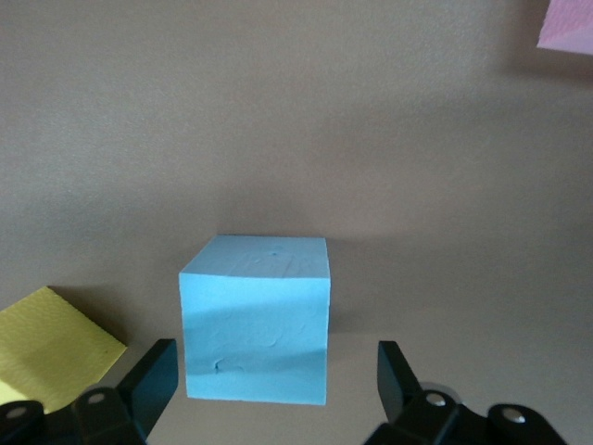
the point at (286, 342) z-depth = 14.8 centimetres.
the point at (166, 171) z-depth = 19.1 centimetres.
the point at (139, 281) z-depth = 20.9 centimetres.
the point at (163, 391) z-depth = 13.9 centimetres.
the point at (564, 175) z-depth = 18.4 centimetres.
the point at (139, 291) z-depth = 21.1 centimetres.
